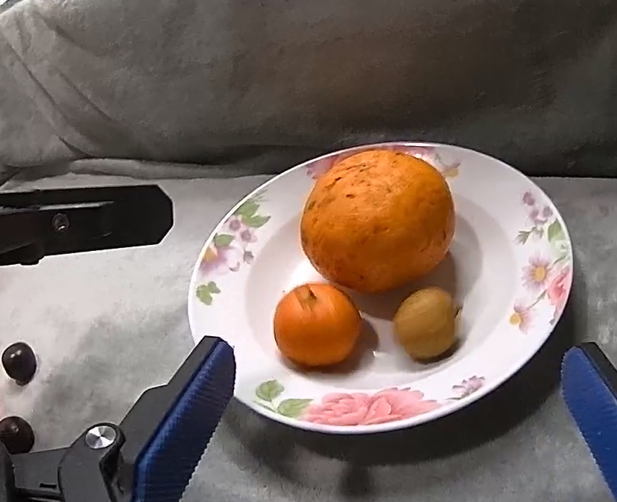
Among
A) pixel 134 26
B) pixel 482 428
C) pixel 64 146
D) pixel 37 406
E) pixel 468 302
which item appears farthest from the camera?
pixel 64 146

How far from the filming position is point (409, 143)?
0.261 metres

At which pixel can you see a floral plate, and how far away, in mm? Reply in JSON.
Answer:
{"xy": [496, 244], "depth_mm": 208}

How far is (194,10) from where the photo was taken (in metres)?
0.253

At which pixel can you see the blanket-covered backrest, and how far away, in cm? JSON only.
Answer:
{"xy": [430, 16], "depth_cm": 21.4}

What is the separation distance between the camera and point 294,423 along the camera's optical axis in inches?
5.90

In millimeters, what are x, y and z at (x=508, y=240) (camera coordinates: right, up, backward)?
(96, 5, -204)

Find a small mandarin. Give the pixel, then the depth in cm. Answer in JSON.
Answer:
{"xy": [318, 324], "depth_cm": 18.0}

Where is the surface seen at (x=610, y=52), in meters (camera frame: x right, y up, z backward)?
(0.161, 0.109, -0.188)

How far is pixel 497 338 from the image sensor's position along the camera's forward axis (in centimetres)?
16.3

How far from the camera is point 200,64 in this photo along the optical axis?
28.0 cm

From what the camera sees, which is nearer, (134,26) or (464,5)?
(464,5)

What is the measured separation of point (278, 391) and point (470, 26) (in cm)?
20.5

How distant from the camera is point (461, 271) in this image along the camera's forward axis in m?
0.213

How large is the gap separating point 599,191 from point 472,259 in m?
0.103

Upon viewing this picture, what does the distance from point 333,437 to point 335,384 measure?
22 mm

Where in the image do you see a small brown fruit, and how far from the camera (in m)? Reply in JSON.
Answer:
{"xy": [426, 322], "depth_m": 0.173}

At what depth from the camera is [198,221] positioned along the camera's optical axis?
31.1 cm

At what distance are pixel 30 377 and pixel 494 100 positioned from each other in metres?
0.335

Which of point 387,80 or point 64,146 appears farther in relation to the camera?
point 64,146

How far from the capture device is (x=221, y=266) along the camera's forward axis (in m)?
0.231
